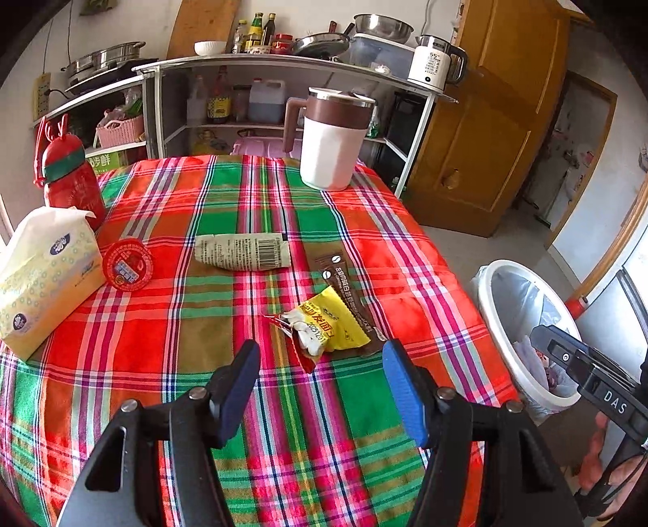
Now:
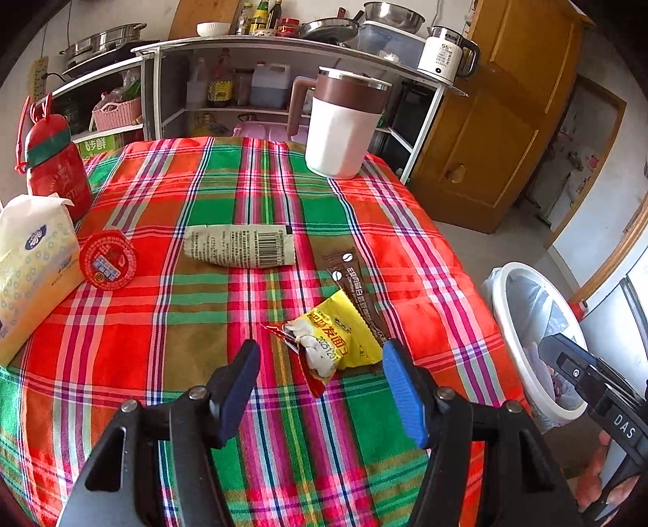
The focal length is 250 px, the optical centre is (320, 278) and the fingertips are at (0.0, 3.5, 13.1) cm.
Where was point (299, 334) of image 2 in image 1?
[293, 321]
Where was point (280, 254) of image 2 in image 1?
[277, 258]
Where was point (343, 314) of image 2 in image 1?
[331, 306]
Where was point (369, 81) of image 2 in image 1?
[354, 100]
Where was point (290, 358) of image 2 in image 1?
[286, 344]
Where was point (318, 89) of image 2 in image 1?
[308, 109]
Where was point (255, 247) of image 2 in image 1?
[256, 252]
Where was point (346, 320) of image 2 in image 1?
[334, 311]
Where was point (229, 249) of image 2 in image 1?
[233, 254]
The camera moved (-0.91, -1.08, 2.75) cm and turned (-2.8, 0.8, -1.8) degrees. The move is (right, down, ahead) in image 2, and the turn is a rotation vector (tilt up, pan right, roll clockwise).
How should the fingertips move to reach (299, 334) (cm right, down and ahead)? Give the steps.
In image 1: (293, 321)
Lens distortion: small
Without the rotation = (293, 321) rotated by (2.8, -0.8, 1.8) degrees = (289, 308)
Disparity in y = 308 - 334 = -26 px
Pixels from centre = 308 - 278 = 30 px
Depth = (focal length * move down - pixels from centre * move ahead) / disparity = (250 * (-1.08) - 30 * 2.75) / (-26) = (-270 - 82.5) / (-26) = -352.5 / (-26) = 13.6 cm
Right of the camera = (x - centre x) * depth / focal length = (299 - 320) * 13.6 / 250 = -1.1 cm
Down from the camera = (y - centre y) * depth / focal length = (334 - 278) * 13.6 / 250 = 3.0 cm
Offset = (right, down, depth) - fingertips = (-1.1, 3.0, 13.6) - (0.0, 3.5, 13.1) = (-1.1, -0.5, 0.5) cm
Would closing now pinch that exact spot? maybe
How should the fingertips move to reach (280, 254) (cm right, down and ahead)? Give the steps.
In image 1: (277, 258)
Lens distortion: small
Without the rotation = (277, 258) rotated by (2.8, -0.8, 1.8) degrees = (274, 244)
Disparity in y = 244 - 254 = -10 px
Pixels from centre = 244 - 278 = -34 px
Depth = (focal length * move down - pixels from centre * move ahead) / disparity = (250 * (-1.08) - (-34) * 2.75) / (-10) = (-270 - (-93.5)) / (-10) = -176.5 / (-10) = 17.6 cm
Right of the camera = (x - centre x) * depth / focal length = (280 - 320) * 17.6 / 250 = -2.8 cm
Down from the camera = (y - centre y) * depth / focal length = (254 - 278) * 17.6 / 250 = -1.7 cm
Offset = (right, down, depth) - fingertips = (-2.8, -1.7, 17.6) - (0.0, 3.5, 13.1) = (-2.8, -5.2, 4.5) cm
Would closing now pinch that exact spot? no
